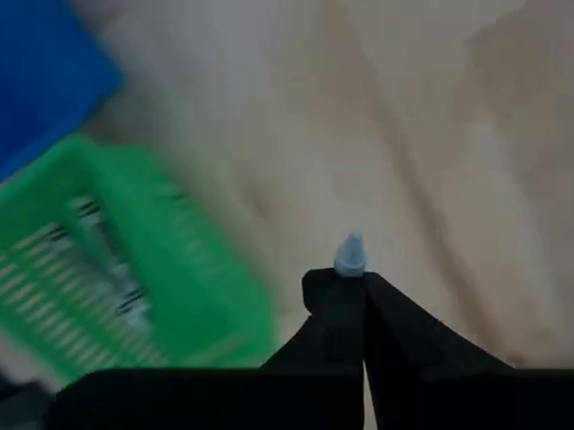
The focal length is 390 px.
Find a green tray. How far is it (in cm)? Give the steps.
Location: (4, 270)
Opposite edges: (36, 355), (203, 214)
Size in pixels = √((203 - 36)² + (355 - 214)²) = 219 px
Physical size ≈ 11.4 cm
Distance = focal length × physical size / size in pixels = 390 × 11.4 / 219 = 20.3 cm
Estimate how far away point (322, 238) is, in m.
0.230
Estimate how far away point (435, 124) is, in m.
0.201
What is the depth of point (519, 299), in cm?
24.2
